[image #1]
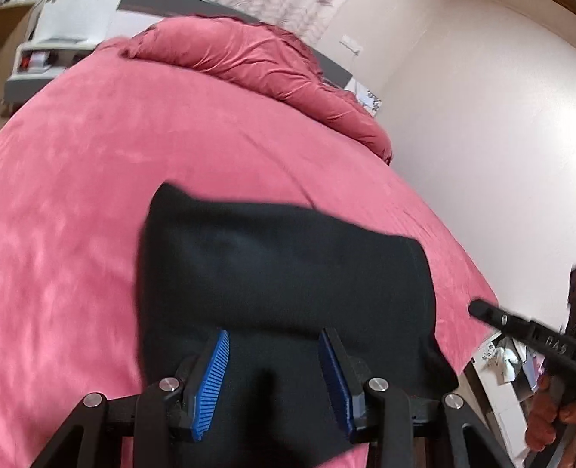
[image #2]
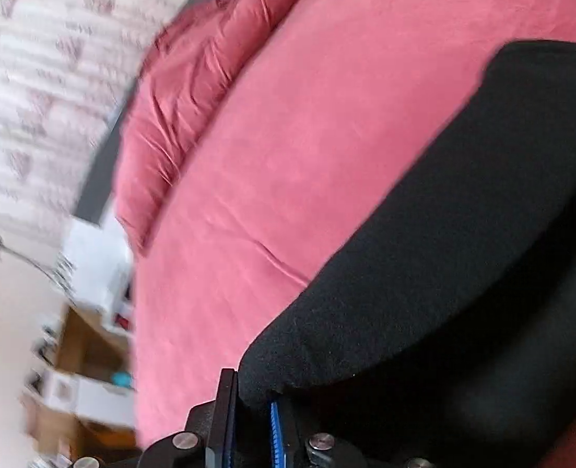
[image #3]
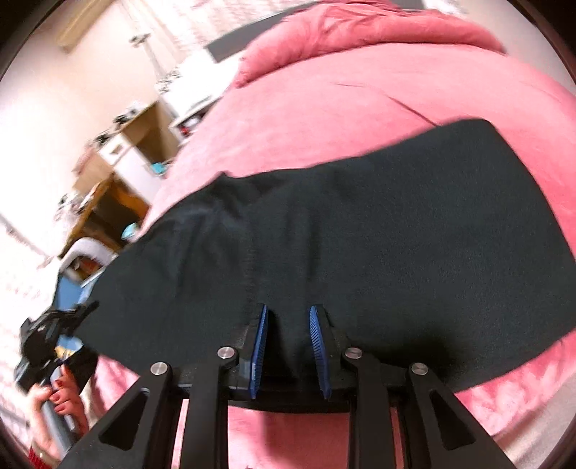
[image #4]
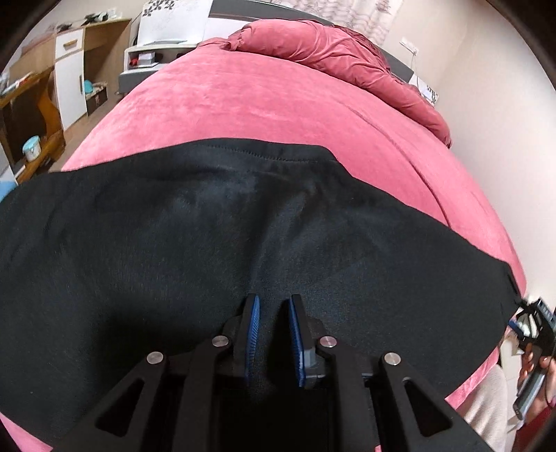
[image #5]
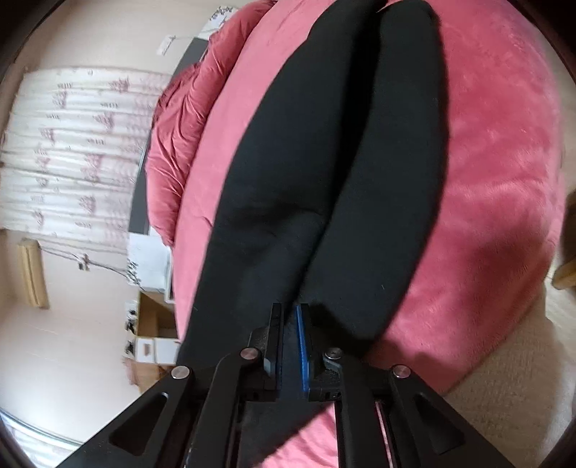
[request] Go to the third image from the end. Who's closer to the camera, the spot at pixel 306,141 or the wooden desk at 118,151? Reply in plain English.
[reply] The spot at pixel 306,141, I think.
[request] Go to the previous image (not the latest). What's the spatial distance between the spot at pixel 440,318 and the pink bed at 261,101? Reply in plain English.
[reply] It comes to 39 centimetres.
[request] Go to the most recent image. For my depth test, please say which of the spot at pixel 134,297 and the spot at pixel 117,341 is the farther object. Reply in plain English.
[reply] The spot at pixel 134,297 lies farther out.
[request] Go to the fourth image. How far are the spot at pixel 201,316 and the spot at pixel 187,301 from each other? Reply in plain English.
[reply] About 1 centimetre.
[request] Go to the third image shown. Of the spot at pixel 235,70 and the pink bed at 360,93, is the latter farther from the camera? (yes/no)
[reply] no
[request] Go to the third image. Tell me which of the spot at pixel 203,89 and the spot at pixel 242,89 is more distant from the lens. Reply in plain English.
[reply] The spot at pixel 203,89 is more distant.
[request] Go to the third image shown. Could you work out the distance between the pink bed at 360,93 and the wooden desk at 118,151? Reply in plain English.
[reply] The distance is about 159 centimetres.
